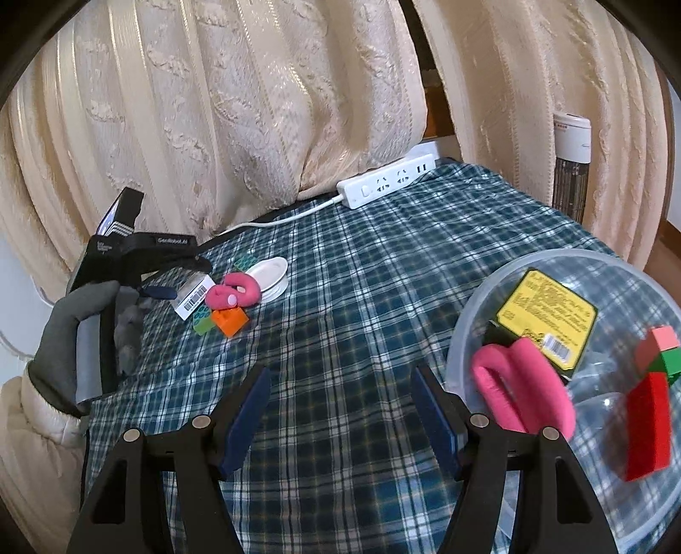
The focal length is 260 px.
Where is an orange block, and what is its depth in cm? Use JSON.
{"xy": [230, 320], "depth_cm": 25.7}
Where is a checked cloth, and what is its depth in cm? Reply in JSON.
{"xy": [341, 472], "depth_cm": 13.5}
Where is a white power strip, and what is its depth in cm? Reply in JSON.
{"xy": [372, 185], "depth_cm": 38.9}
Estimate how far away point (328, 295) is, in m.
0.263
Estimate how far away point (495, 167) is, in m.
0.438
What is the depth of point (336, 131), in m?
0.415
